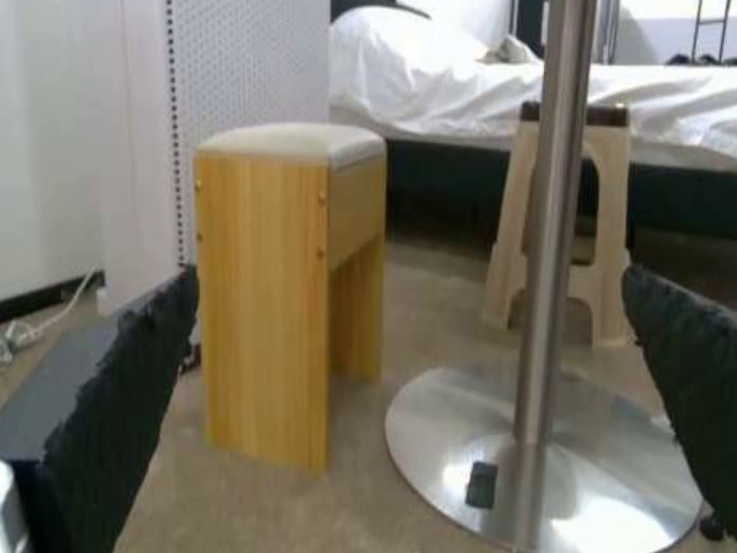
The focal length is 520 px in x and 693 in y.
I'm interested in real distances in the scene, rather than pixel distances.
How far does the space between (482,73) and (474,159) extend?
0.798 feet

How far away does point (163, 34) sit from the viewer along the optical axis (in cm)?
102.7

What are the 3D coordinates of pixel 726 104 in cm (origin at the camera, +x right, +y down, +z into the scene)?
(110.8, -39.8, 158.7)

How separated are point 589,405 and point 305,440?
615mm

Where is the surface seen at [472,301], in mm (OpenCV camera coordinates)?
(343, 59, 1697)

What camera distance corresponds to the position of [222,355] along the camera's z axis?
0.912 meters

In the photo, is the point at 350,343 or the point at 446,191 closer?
the point at 350,343

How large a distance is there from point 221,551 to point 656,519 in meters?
0.670

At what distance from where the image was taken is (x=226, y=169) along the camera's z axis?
843 millimetres

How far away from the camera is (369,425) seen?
3.383ft

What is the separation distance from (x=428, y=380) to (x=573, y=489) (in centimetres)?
38.8

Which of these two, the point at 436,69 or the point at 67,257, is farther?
the point at 436,69

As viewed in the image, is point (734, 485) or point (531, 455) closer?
point (734, 485)

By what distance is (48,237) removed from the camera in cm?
145.7

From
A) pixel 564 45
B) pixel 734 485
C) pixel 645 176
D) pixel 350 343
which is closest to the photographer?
pixel 734 485

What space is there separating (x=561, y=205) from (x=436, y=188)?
1261 mm

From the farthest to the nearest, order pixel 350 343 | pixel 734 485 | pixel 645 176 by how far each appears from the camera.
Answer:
pixel 645 176, pixel 350 343, pixel 734 485

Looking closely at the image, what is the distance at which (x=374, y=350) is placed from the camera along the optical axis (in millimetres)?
1189

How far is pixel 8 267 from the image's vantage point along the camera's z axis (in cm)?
137.1

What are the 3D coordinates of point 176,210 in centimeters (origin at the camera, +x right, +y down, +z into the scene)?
(-40.2, -10.4, 109.9)

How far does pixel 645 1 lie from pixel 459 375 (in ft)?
14.912

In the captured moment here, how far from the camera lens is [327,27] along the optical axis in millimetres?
1425

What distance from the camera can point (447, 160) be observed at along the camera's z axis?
6.873ft
